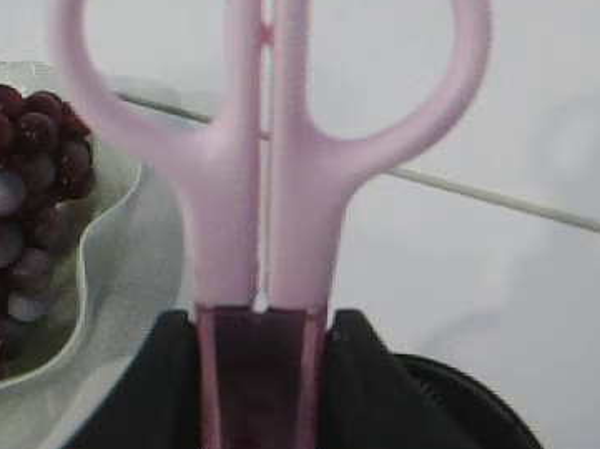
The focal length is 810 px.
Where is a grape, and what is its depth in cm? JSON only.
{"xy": [0, 190], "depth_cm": 31.2}
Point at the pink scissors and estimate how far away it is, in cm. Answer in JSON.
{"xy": [263, 360], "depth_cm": 10.5}
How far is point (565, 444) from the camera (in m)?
0.254
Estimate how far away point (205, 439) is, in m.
0.110
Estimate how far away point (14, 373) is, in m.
0.338
